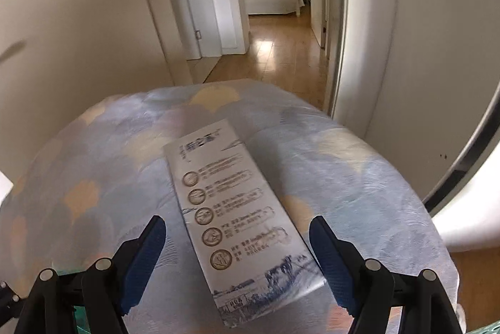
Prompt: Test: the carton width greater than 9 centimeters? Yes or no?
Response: No.

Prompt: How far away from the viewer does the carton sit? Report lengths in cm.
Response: Roughly 12.1 centimeters.

